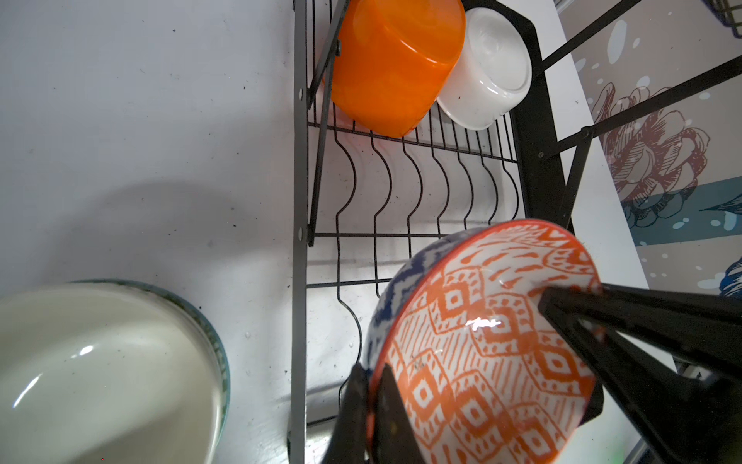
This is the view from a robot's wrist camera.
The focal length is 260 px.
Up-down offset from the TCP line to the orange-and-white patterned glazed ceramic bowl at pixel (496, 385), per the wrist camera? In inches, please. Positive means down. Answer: 1.9
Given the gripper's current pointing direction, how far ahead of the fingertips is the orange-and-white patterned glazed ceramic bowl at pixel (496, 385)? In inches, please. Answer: 1.1
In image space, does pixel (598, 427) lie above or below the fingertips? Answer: below
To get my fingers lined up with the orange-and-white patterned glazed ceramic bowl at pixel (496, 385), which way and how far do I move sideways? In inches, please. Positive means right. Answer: 2.8
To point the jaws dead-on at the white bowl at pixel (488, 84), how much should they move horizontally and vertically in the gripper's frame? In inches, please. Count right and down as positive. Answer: [4.6, -3.5]
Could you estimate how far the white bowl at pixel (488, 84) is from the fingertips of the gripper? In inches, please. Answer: 10.2
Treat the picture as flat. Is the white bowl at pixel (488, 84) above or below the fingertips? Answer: above
